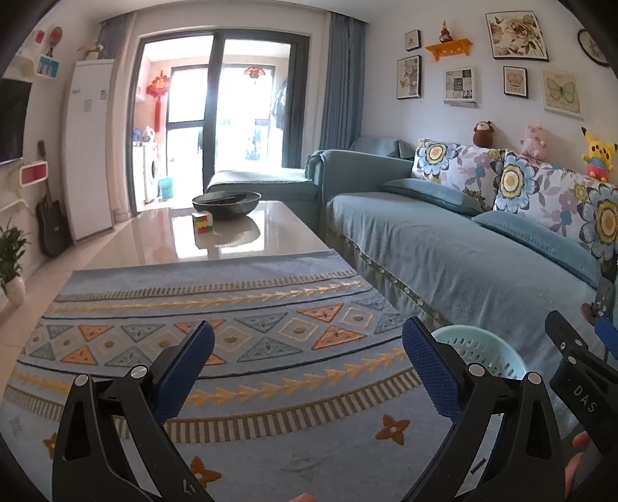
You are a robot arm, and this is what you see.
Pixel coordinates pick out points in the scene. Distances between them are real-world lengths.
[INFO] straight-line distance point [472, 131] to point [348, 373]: 174.7 centimetres
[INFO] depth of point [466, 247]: 62.9 centimetres
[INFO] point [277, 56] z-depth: 267.2 centimetres
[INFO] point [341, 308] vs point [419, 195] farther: point [419, 195]
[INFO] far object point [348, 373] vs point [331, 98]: point [331, 98]
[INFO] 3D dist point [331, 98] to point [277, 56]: 157.2 centimetres
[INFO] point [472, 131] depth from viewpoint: 119.1 centimetres
